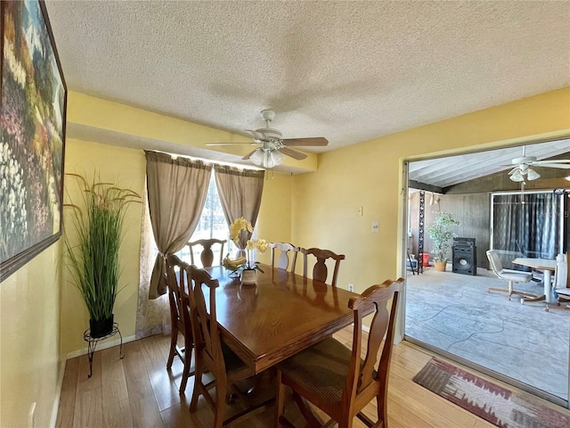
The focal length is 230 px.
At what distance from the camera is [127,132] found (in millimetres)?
2123

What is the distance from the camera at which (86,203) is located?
2328 millimetres

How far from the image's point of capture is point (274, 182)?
153 inches

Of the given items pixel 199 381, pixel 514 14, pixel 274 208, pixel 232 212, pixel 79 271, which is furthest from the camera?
pixel 274 208

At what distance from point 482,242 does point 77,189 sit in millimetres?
5080

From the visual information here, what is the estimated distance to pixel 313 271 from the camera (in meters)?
2.32

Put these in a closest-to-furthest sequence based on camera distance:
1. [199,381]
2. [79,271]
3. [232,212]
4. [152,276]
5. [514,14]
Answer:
[514,14]
[199,381]
[79,271]
[152,276]
[232,212]

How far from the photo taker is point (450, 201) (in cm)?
366

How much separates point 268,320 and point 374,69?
1.78 meters

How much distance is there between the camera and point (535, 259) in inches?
113

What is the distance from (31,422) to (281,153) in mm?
2166

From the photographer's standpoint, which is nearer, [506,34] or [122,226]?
[506,34]

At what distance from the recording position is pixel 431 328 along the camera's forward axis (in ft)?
9.62

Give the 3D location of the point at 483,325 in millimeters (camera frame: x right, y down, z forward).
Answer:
(2572, 1439, 2980)

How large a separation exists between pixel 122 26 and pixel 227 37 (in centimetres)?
55

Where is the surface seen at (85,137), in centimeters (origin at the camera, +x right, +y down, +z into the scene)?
(-194, -74, 223)

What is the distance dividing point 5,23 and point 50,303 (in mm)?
1688

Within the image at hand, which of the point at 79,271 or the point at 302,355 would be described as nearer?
the point at 302,355

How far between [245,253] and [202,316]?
3.23ft

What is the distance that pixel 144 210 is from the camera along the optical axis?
2672mm

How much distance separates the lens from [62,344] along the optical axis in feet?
7.29

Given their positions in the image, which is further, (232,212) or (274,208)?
(274,208)

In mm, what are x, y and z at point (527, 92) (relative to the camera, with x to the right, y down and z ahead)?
(1906, -955, 1803)
